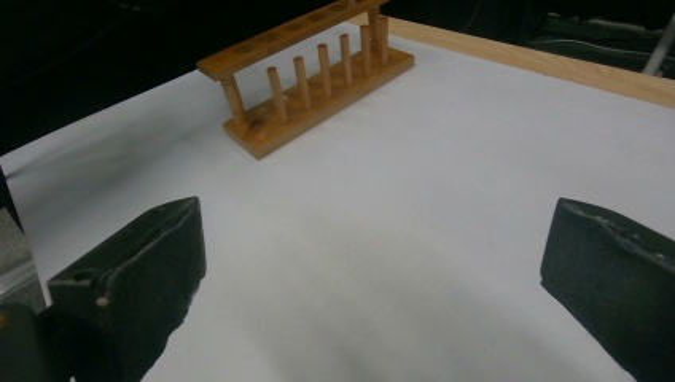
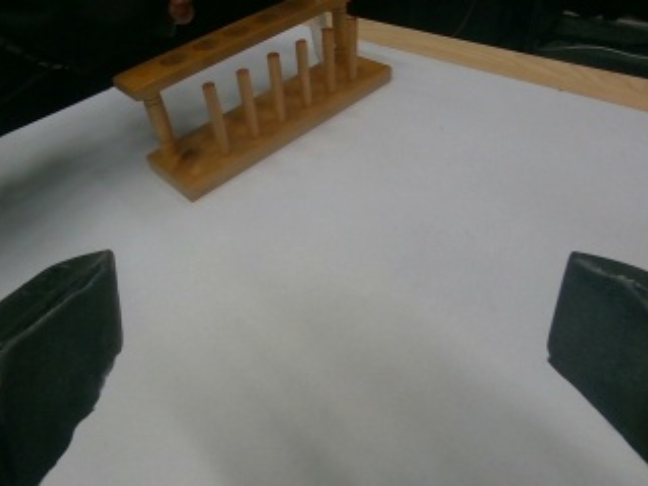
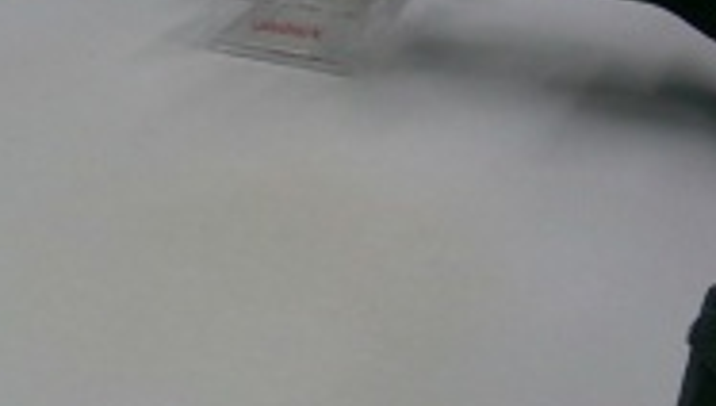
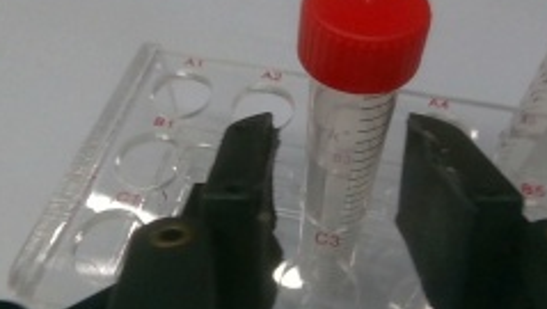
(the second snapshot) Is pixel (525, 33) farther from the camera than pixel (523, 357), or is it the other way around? pixel (525, 33)
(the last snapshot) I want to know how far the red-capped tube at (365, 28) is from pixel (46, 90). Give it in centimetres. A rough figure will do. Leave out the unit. 21
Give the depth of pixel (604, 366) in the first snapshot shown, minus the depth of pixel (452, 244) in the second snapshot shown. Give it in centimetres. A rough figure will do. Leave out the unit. -10
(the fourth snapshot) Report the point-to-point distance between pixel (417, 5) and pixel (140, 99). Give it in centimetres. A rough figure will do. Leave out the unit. 9
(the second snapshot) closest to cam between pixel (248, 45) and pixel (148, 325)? pixel (148, 325)
